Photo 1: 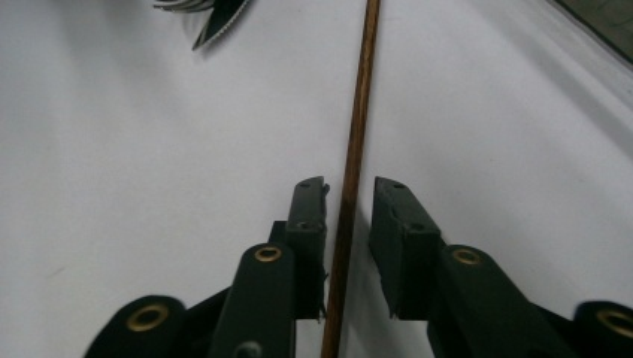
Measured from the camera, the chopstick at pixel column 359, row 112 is 12.9 centimeters away.
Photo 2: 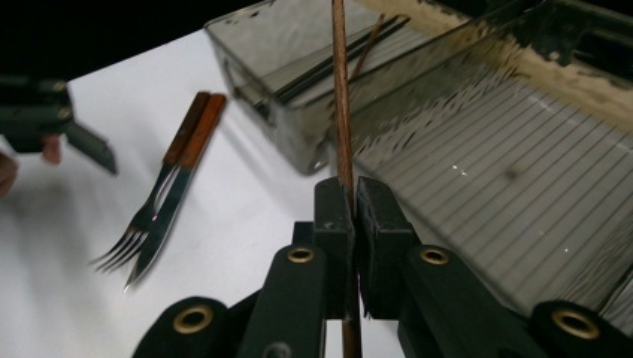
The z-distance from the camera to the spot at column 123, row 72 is 39.1 centimeters.
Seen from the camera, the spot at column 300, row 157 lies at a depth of 25.7 centimeters.
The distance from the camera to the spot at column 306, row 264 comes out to 6.5 centimeters.
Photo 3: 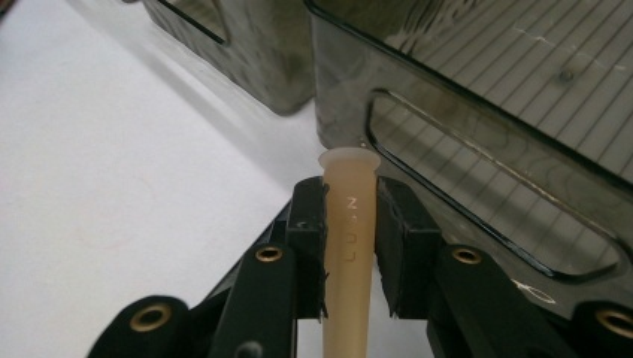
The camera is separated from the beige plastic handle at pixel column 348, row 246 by 8.5 centimeters.
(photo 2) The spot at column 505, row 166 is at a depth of 26.6 centimeters.
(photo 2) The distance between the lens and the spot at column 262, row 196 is 26.8 centimeters.
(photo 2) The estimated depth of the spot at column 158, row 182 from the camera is 27.9 centimeters.
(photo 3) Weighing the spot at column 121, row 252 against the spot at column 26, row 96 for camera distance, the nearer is the spot at column 121, row 252.
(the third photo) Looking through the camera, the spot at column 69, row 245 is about 15.4 centimeters away.
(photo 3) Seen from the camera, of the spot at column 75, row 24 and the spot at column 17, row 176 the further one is the spot at column 75, row 24.
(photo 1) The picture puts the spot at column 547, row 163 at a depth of 11.8 centimeters.
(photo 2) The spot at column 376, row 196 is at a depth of 8.8 centimeters.
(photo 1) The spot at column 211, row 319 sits 6.2 centimeters from the camera.
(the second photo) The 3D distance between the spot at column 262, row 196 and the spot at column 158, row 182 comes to 9.2 centimeters.
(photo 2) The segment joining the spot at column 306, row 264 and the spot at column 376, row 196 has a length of 3.1 centimeters.
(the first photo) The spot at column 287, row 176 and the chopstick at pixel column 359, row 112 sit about 3.8 centimeters from each other.
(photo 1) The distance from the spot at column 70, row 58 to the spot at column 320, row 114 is 13.1 centimeters.
